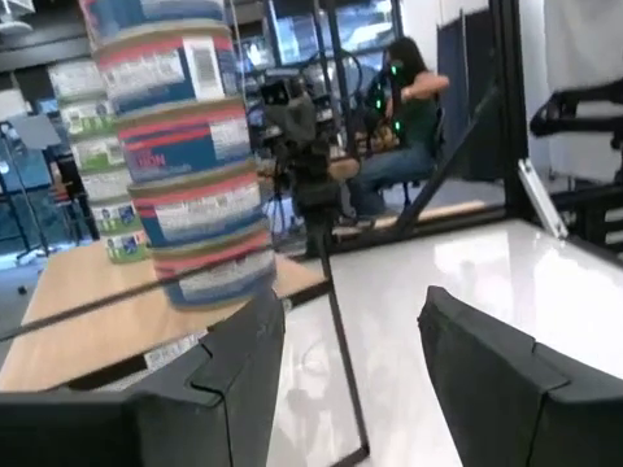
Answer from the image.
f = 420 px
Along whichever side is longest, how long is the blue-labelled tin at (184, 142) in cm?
7.4 centimeters
